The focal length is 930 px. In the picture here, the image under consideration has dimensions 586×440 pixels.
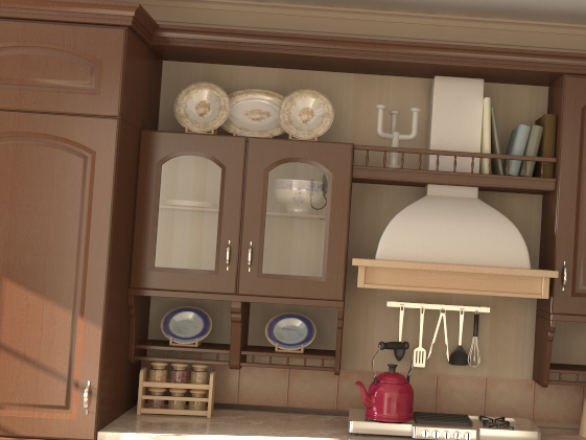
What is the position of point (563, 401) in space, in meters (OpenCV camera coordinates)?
(1.11, 0.75, 3.72)

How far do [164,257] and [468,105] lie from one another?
1.32 metres

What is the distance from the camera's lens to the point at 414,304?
3757 millimetres

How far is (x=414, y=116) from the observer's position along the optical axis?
362 centimetres

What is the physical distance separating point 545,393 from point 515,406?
0.44ft

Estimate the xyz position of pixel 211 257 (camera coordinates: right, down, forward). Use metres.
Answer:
(-0.30, 0.14, 3.55)

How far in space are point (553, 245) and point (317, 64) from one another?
117 centimetres

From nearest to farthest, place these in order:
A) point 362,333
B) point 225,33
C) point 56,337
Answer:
point 56,337, point 225,33, point 362,333

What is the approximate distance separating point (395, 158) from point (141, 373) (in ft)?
4.20

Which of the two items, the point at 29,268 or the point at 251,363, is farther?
the point at 251,363

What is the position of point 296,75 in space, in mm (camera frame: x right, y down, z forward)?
(15, -597, 3850)

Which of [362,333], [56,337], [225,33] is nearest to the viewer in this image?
[56,337]

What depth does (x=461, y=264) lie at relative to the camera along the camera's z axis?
341 centimetres

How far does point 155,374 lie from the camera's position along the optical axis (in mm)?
3634

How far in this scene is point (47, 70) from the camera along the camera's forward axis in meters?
3.31

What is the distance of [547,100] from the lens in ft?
12.4

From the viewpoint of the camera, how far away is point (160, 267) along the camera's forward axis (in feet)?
11.7

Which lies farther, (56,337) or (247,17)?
(247,17)

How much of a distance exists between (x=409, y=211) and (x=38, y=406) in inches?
58.7

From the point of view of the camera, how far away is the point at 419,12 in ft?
12.3

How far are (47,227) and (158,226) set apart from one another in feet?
1.43

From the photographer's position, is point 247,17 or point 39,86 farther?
point 247,17

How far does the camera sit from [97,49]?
3295 millimetres
